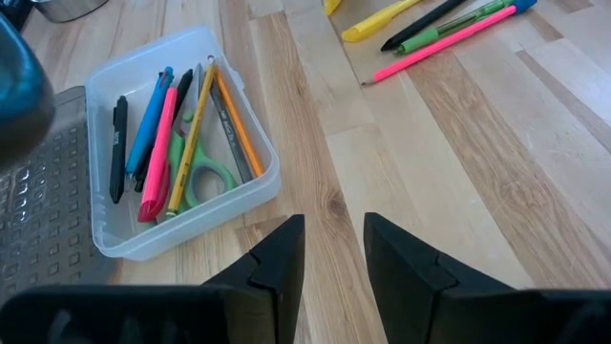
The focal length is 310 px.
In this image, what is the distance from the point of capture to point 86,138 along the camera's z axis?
0.307m

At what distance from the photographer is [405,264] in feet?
0.232

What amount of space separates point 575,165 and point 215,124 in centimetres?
27.7

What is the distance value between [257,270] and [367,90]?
0.239m

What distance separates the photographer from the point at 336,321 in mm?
184

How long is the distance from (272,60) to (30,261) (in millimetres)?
274

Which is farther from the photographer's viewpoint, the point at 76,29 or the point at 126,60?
the point at 76,29

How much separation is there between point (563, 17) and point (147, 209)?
0.387 m

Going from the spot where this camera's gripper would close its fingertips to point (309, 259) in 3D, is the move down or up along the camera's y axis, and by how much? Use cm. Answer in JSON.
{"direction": "down", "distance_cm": 3.7}

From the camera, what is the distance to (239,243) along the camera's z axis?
0.222 m

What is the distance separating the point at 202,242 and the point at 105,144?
0.417ft

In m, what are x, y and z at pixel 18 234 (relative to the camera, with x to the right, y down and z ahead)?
(-0.244, 0.050, 0.259)

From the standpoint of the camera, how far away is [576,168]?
20.4 centimetres

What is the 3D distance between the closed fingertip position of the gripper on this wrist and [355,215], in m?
0.110

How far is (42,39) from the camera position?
1.469 feet

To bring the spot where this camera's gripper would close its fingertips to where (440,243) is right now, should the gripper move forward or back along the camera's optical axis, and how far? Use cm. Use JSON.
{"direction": "forward", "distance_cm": 8.7}

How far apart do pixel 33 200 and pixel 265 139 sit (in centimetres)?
22.9

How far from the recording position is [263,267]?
68 millimetres

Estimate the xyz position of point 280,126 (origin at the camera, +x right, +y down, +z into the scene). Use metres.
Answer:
(-0.024, -0.043, 0.273)

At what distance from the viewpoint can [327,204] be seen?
225 millimetres

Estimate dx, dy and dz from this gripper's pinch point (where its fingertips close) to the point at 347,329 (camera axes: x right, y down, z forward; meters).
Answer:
(0.013, 0.071, 0.072)

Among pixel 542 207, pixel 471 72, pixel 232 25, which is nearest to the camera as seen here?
pixel 542 207

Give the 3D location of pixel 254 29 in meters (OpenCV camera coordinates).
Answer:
(-0.062, -0.170, 0.359)

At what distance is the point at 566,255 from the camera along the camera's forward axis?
0.587 feet

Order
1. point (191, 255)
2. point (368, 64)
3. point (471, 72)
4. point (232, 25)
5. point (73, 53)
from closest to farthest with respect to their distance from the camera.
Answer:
1. point (191, 255)
2. point (471, 72)
3. point (368, 64)
4. point (232, 25)
5. point (73, 53)

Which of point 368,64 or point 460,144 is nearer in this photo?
point 460,144

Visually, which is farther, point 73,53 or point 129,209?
point 73,53
